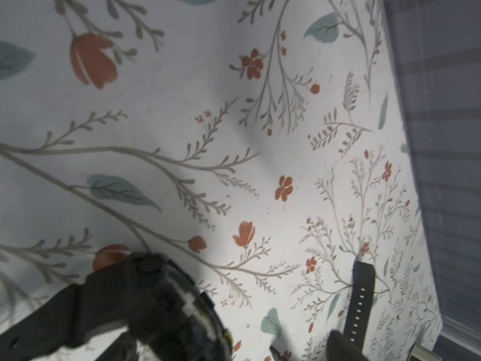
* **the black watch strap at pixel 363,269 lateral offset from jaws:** Right: 5 in.
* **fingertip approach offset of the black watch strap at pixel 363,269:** 5 in.
